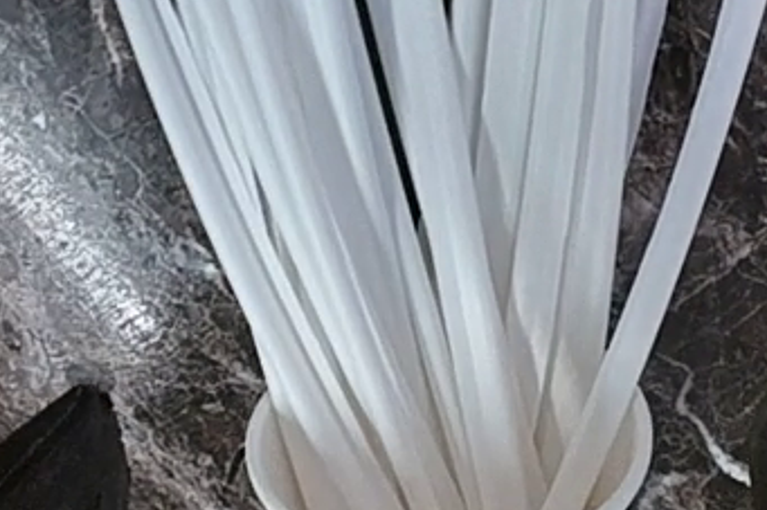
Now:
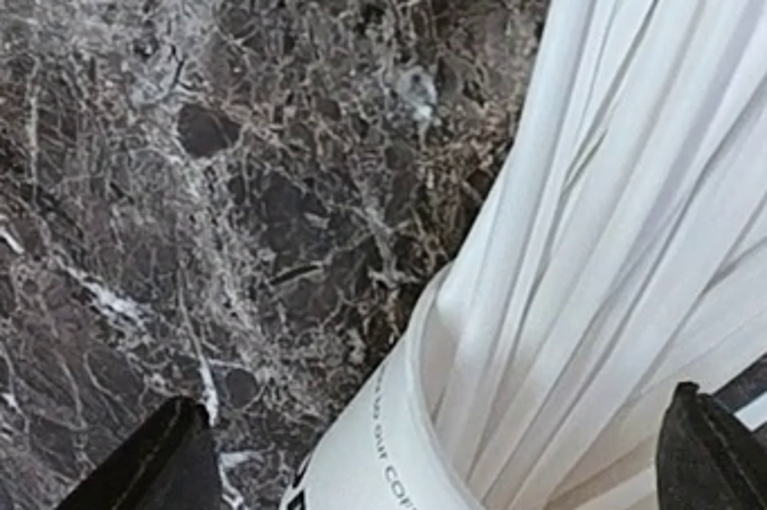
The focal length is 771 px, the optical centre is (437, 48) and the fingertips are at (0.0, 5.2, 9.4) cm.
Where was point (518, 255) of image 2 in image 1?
[283, 320]
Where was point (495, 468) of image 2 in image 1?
out of view
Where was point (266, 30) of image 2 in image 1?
[71, 277]
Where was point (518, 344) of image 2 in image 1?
[351, 396]
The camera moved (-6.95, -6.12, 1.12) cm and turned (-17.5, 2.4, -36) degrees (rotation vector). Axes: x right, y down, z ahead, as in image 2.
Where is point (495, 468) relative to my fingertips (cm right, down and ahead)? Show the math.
In image 1: out of view, so can't triangulate
Estimated depth ≈ 16.2 cm
Right of the camera ≈ 1.4 cm
Down from the camera ≈ 9.8 cm
From the fingertips = (right, down, depth) - fingertips = (1.4, 9.8, 16.2) - (0.0, 5.2, 9.4) = (1.4, 4.6, 6.8) cm
Would closing now pinch that exact spot? no
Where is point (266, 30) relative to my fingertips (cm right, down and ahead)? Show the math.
In image 1: (71, 277)
Lens distortion: large, but it has little effect on this depth
Without the rotation = (71, 277) rotated by (17.5, -2.4, 36) degrees = (37, -220)
Shift in y = -220 - 30 = -250 px
Pixels from centre = -220 - 48 = -268 px
Depth = (focal length * move down - pixels from centre * move ahead) / shift = (771 * (-6.12) - (-268) * 1.12) / (-250) = (-4718.52 - (-300.16)) / (-250) = -4418.36 / (-250) = 17.7 cm
Right of the camera = (x - centre x) * depth / focal length = (266 - 437) * 17.7 / 771 = -3.9 cm
Down from the camera = (y - centre y) * depth / focal length = (30 - 48) * 17.7 / 771 = -0.4 cm
From the fingertips = (right, down, depth) - fingertips = (-3.9, -0.4, 17.7) - (0.0, 5.2, 9.4) = (-3.9, -5.6, 8.3) cm
Would closing now pinch that exact spot? no
